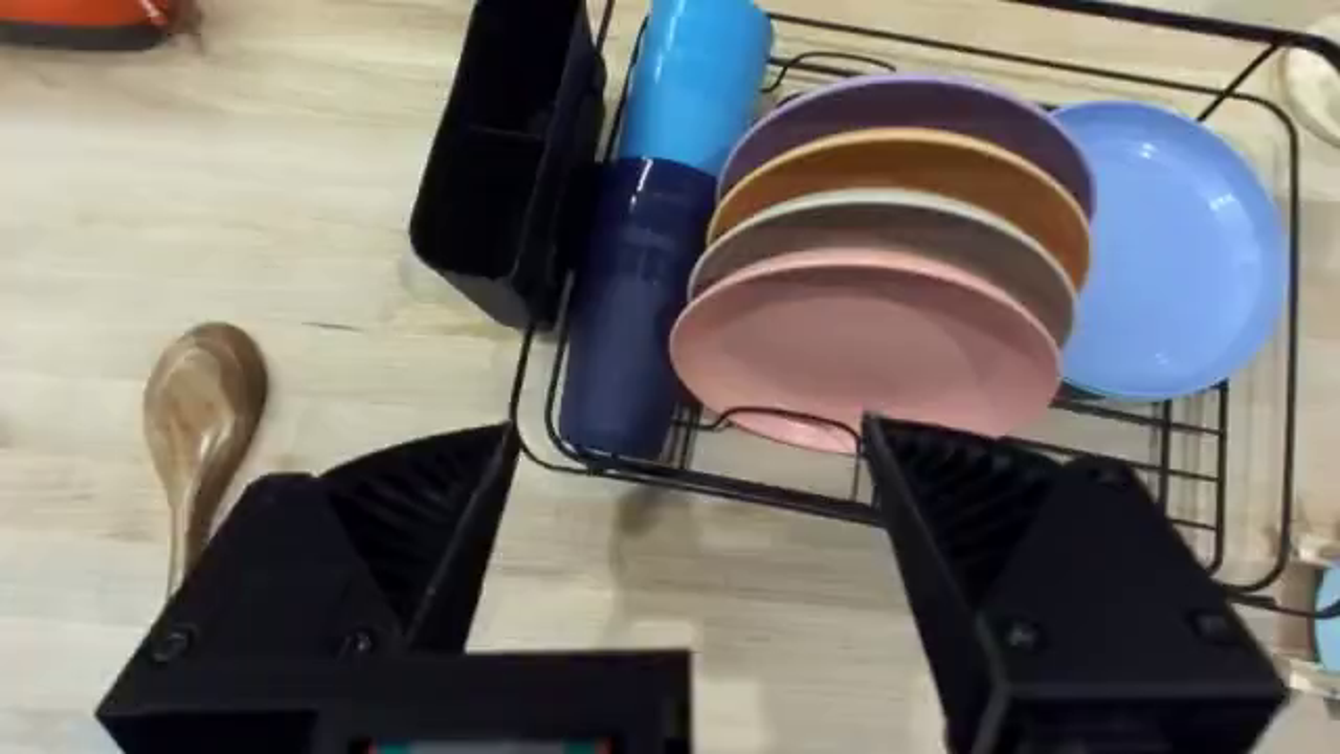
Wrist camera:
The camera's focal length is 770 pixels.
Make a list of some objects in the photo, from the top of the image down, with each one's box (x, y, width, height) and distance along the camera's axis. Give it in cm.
1. light blue cup: [618, 0, 155, 176], 40.1 cm
2. black wire dish rack: [509, 0, 831, 618], 44.7 cm
3. black plastic utensil holder: [410, 0, 195, 327], 38.3 cm
4. purple plate: [718, 73, 377, 143], 30.3 cm
5. blue plate: [1055, 103, 233, 297], 44.4 cm
6. orange plate: [708, 128, 383, 161], 30.1 cm
7. dark blue cup: [559, 159, 157, 300], 37.1 cm
8. beige plate: [689, 188, 387, 158], 28.9 cm
9. pink plate: [670, 247, 389, 205], 36.1 cm
10. wooden spoon: [144, 323, 124, 270], 43.6 cm

